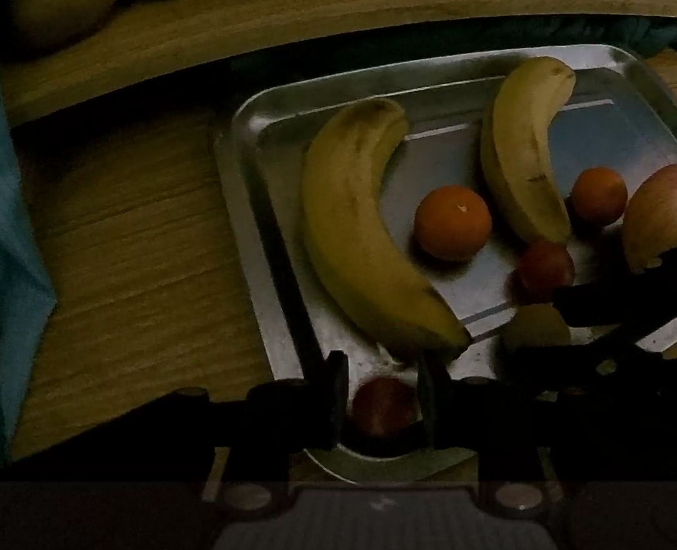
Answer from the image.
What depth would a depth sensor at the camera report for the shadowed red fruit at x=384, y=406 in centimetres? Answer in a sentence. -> The camera is separated from the shadowed red fruit at x=384, y=406 by 15.8 cm.
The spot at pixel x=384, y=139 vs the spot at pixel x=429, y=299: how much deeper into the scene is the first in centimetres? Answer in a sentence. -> Behind the spot at pixel x=429, y=299, at a greater camera distance, sits the spot at pixel x=384, y=139, by 3.4 cm.
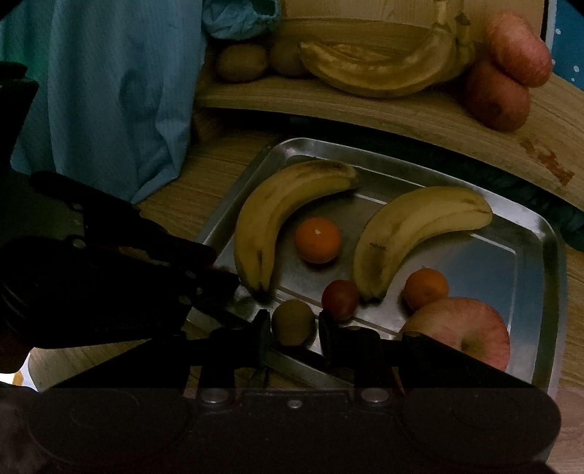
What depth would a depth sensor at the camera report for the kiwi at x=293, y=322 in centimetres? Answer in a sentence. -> The camera is separated from the kiwi at x=293, y=322 by 14.3 cm.
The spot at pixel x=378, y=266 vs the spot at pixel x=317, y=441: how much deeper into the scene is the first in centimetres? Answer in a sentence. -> Behind the spot at pixel x=317, y=441, at a greater camera distance, sits the spot at pixel x=378, y=266, by 12.6 cm.
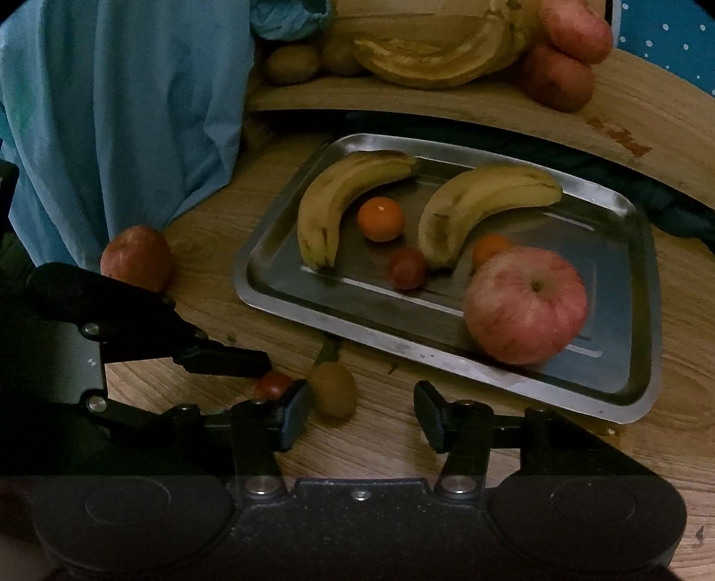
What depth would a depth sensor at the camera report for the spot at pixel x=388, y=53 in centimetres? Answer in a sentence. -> The camera is separated from the spot at pixel x=388, y=53 by 23.2 cm.
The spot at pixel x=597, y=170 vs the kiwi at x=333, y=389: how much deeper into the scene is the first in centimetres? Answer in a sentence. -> Behind the kiwi at x=333, y=389, at a greater camera distance, sits the spot at pixel x=597, y=170, by 5.0 cm.
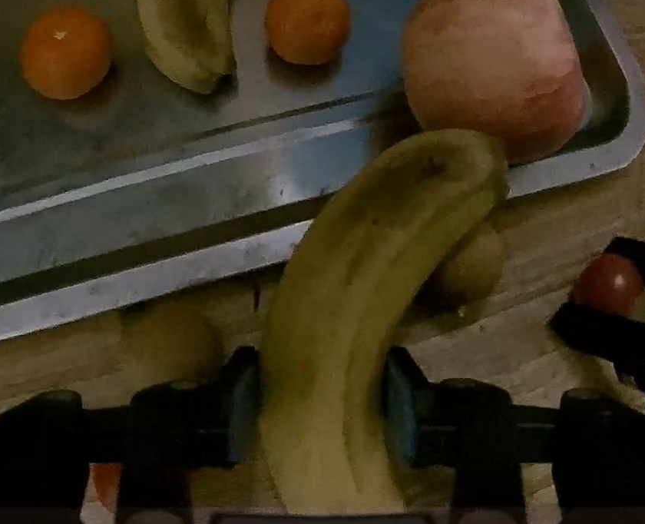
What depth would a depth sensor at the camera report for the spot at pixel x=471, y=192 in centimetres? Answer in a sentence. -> The camera is separated from the spot at pixel x=471, y=192 by 13.7 cm.
